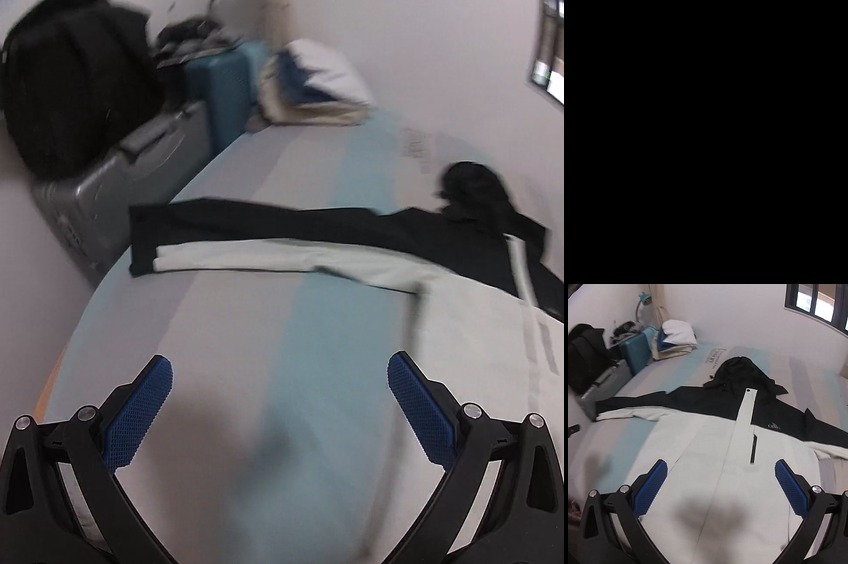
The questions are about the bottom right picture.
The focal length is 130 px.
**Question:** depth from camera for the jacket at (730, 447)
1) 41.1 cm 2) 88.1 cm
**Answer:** 1)

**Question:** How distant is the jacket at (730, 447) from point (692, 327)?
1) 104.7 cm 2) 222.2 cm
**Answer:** 1)

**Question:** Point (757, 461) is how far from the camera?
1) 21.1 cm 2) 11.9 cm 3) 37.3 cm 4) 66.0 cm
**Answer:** 3)

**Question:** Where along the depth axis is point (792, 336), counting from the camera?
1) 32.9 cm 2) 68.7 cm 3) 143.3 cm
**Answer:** 2)

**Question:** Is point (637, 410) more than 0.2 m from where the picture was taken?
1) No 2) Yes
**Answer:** 2)

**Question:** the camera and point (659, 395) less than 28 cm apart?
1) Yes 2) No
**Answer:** 2)

